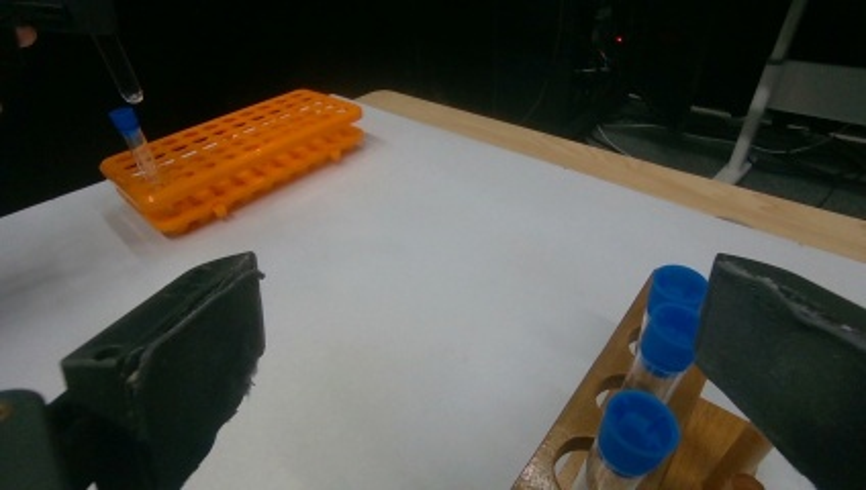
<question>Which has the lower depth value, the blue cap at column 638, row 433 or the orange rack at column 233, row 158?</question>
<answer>Looks like the blue cap.</answer>
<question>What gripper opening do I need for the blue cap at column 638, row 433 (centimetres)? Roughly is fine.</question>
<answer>Just about 2 centimetres.</answer>
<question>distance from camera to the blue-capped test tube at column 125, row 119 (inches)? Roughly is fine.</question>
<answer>Depth: 13 inches.</answer>
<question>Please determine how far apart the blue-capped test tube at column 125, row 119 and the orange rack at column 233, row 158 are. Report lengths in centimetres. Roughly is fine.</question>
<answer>I'd say 9 centimetres.</answer>
